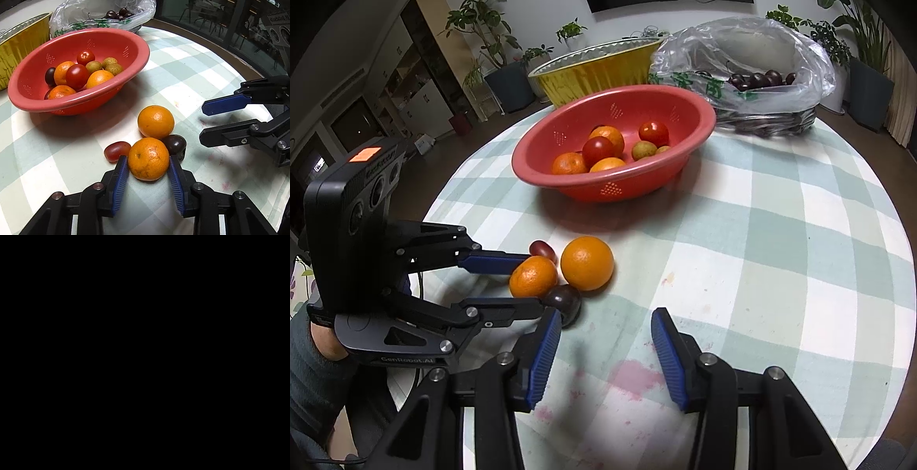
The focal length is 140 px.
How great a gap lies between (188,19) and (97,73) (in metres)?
2.730

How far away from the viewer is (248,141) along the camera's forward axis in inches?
3.43

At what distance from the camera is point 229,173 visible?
0.131 meters

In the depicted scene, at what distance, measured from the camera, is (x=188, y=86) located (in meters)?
0.217

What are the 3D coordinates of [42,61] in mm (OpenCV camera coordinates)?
(-172, -95, 176)

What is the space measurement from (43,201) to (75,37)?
25.5 cm

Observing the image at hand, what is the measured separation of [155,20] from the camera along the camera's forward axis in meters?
2.144

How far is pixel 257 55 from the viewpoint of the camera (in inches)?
59.46

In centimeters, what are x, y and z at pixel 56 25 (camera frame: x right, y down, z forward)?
(-18.4, -19.5, 20.3)

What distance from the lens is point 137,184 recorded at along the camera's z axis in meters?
0.120

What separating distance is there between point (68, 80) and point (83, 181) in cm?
11.7

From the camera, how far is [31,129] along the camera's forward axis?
0.457ft

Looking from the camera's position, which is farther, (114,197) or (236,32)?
(236,32)

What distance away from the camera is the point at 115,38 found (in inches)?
8.08

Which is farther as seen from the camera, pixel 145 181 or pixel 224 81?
pixel 224 81

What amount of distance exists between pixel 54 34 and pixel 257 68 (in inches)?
89.97

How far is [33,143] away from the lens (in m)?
0.129

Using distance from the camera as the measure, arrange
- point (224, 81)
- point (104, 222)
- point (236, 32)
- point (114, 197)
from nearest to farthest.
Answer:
point (114, 197) < point (104, 222) < point (224, 81) < point (236, 32)

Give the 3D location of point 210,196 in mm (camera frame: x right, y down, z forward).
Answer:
(37, 44, 64)

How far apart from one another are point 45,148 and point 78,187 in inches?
2.45

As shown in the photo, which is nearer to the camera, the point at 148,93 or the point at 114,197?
the point at 114,197

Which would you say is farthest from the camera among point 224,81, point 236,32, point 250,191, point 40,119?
point 236,32

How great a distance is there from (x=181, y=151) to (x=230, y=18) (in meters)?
2.540
